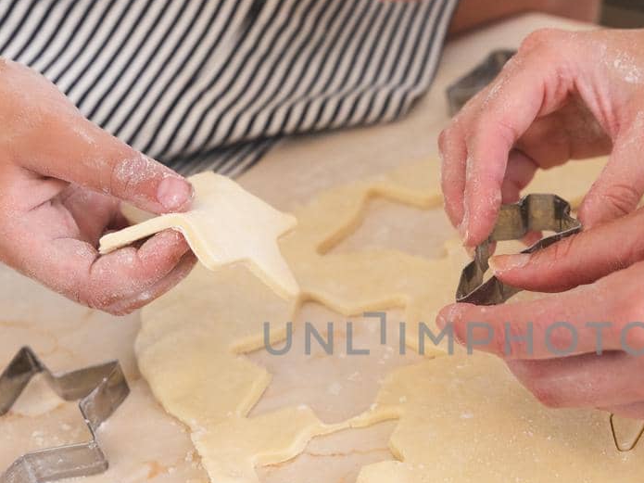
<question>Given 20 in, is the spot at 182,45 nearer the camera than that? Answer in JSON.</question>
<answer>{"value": false}</answer>
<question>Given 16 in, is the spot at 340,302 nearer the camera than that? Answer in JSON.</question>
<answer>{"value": false}</answer>
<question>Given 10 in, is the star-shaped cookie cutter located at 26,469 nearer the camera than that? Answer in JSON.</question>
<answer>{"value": false}</answer>
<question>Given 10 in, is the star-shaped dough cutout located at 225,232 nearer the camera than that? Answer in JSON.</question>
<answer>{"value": false}</answer>
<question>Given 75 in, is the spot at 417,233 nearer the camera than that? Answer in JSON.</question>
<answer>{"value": true}</answer>
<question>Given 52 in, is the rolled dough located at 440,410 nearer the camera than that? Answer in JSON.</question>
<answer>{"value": true}</answer>
